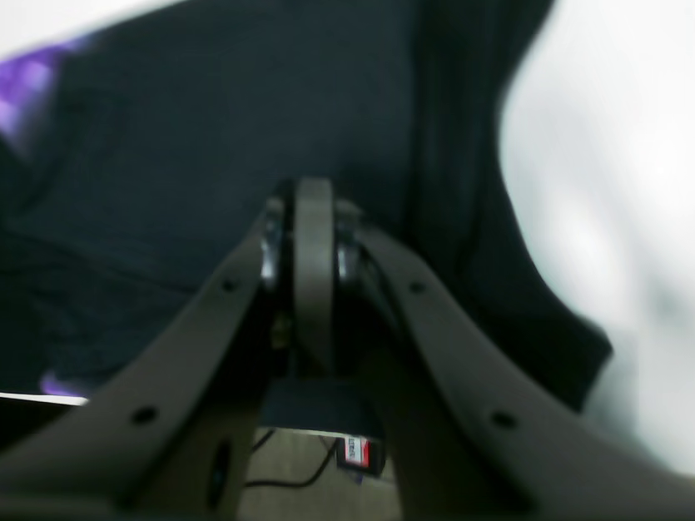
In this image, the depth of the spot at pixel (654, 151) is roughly 15.7 centimetres.
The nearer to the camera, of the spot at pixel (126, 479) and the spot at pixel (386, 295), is the spot at pixel (126, 479).
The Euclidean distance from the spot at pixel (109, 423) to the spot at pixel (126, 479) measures 1.1 centimetres.
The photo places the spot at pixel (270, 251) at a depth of 9.3 centimetres.
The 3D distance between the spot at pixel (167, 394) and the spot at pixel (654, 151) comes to 16.7 centimetres.
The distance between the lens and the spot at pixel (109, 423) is 5.5 centimetres.
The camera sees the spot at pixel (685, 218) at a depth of 15.7 centimetres.
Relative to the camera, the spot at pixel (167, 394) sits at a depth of 6.1 centimetres.
